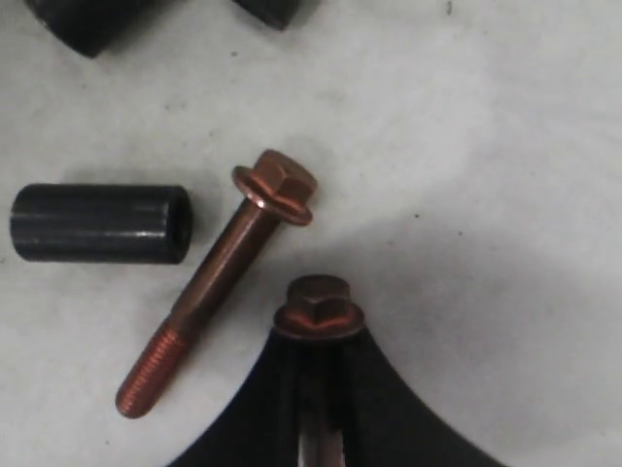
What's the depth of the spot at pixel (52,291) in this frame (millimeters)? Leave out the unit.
113
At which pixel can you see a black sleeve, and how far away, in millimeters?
(99,222), 99 millimetres
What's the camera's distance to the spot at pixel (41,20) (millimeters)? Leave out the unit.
94
